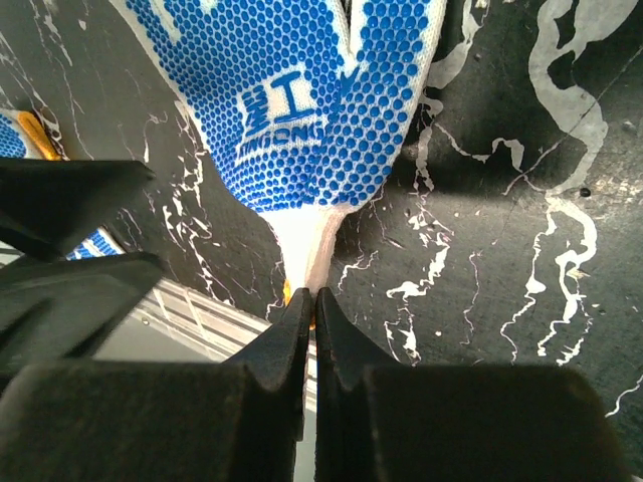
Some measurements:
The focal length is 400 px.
Which one's further back, the point at <274, 197> or the point at <163, 238>?
(A) the point at <274, 197>
(B) the point at <163, 238>
Answer:
B
Which one's further back, the point at <262, 132> or the point at <584, 119>?
(A) the point at <584, 119>
(B) the point at <262, 132>
Answer:
B
Which one's further back, the point at <431, 253> or the point at <570, 267>?
(A) the point at <431, 253>
(B) the point at <570, 267>
Answer:
A
At what distance from the camera does the point at <468, 229> appear?
(A) 32.8 centimetres
(B) 15.9 centimetres
(C) 7.8 centimetres
(D) 67.4 centimetres
Answer:
B
